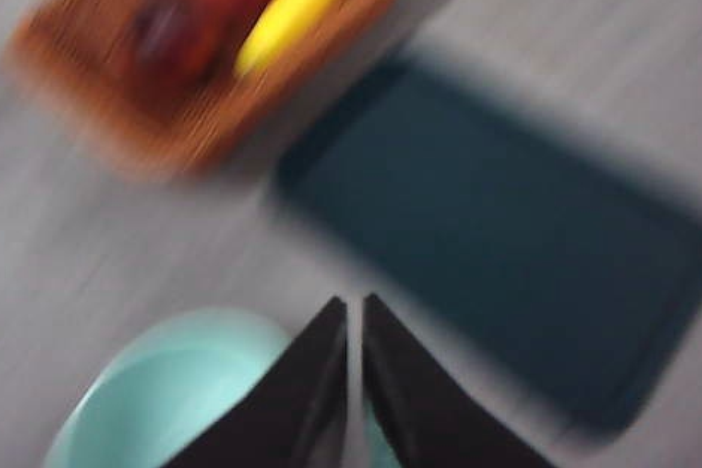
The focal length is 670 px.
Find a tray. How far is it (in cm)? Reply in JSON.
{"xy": [504, 234], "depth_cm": 42.6}
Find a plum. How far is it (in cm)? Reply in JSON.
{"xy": [171, 30], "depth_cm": 47.1}
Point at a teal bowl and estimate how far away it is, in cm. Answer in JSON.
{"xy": [162, 413], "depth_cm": 36.1}
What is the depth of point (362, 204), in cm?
44.8
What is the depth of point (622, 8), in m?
0.543
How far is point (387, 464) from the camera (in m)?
0.094
